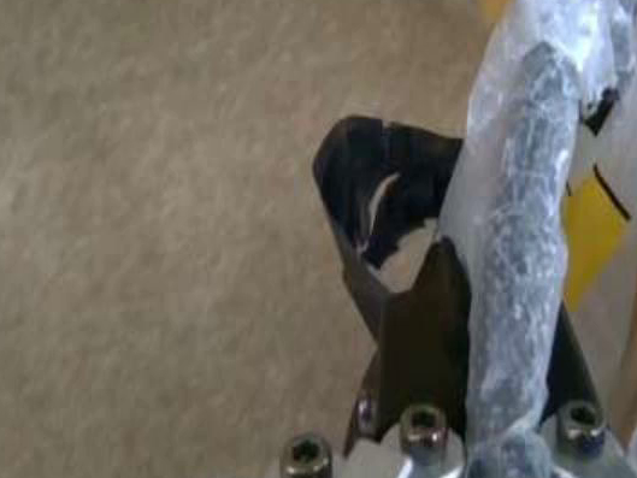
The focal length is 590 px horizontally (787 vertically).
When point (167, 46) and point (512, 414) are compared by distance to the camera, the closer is point (512, 414).
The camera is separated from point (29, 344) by 40.8 centimetres.
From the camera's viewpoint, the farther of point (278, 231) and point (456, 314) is point (278, 231).
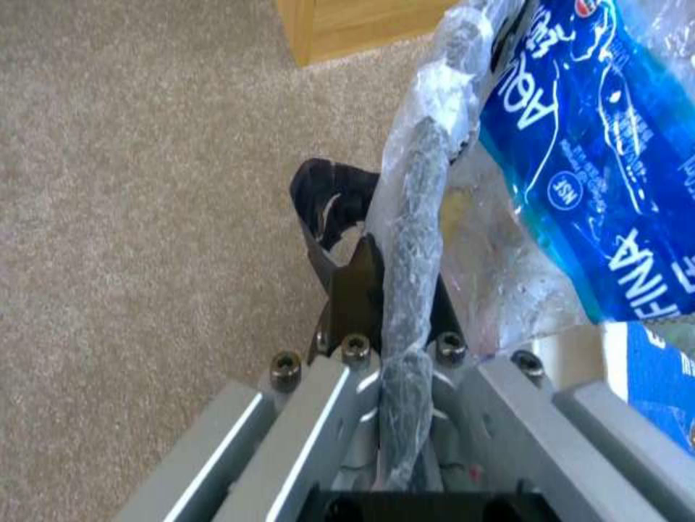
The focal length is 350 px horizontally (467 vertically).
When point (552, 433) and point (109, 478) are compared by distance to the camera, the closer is point (552, 433).
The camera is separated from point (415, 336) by 10.1 centimetres.
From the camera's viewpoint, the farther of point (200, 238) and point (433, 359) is point (200, 238).
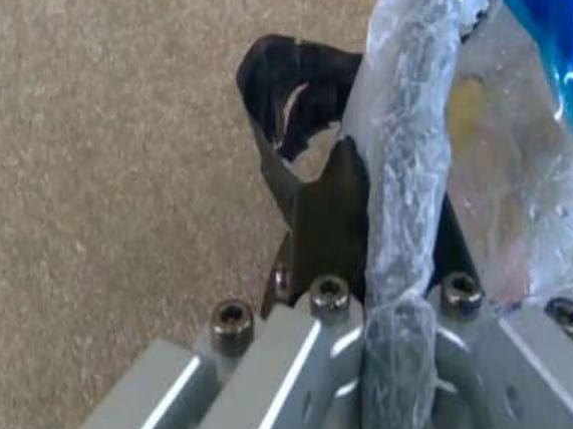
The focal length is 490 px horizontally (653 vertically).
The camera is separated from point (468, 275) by 10.5 centimetres.
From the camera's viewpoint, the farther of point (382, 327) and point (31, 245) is point (31, 245).
